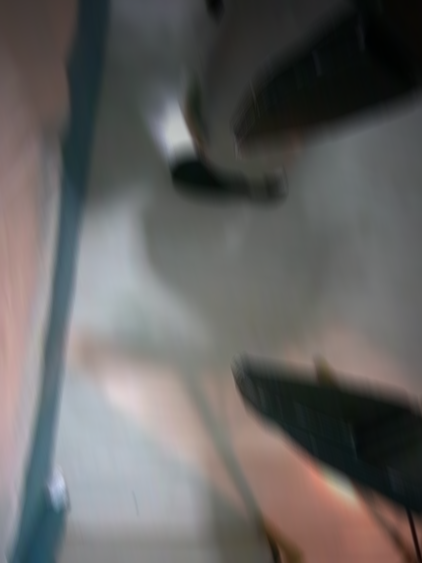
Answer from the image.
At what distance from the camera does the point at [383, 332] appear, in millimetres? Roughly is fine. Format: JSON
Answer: {"answer_mm": 738}
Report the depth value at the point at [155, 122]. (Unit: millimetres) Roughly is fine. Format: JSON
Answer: {"answer_mm": 598}
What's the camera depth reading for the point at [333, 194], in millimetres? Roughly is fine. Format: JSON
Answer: {"answer_mm": 657}
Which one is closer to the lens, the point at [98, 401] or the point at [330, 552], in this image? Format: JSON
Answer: {"answer": "point at [98, 401]"}
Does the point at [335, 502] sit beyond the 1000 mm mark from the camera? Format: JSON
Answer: {"answer": false}
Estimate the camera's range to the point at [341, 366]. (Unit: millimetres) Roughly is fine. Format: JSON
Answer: {"answer_mm": 726}
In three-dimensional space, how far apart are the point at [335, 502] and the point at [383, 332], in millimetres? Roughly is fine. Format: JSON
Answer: {"answer_mm": 384}
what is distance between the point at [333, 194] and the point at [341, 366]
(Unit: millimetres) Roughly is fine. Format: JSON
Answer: {"answer_mm": 340}
